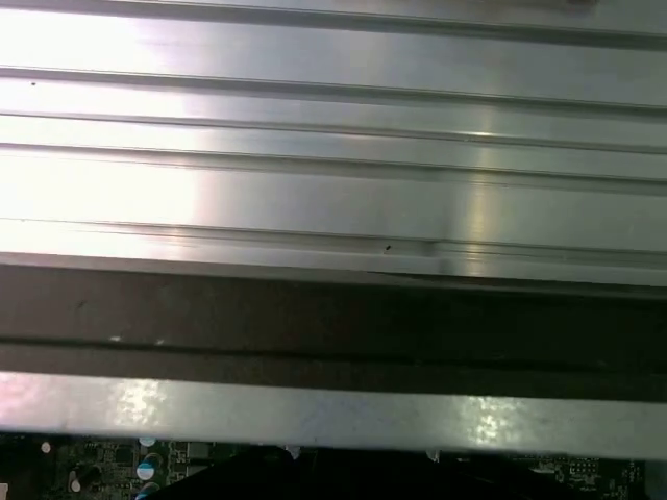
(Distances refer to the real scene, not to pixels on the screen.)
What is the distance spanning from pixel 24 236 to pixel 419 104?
21.8cm

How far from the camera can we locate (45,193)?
0.211 meters

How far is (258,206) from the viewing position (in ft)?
0.719

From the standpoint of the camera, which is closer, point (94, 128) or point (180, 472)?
point (180, 472)

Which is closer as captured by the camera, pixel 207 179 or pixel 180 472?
pixel 180 472

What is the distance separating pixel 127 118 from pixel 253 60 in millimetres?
72

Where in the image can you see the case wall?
(334, 323)

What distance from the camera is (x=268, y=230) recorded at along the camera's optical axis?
0.220 meters

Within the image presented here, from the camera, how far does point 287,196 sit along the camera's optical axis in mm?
220

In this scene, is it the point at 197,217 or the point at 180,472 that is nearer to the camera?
the point at 180,472

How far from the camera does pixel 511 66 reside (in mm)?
217

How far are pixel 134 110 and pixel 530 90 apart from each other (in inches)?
8.21

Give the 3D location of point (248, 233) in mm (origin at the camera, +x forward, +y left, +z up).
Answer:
(220, 44, 12)

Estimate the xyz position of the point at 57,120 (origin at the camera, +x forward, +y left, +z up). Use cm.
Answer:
(21.2, 14.2, 7.0)

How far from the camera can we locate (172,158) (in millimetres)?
215

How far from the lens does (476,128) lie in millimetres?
218

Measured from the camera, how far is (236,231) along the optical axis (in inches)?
8.66

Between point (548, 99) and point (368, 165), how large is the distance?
0.101 meters
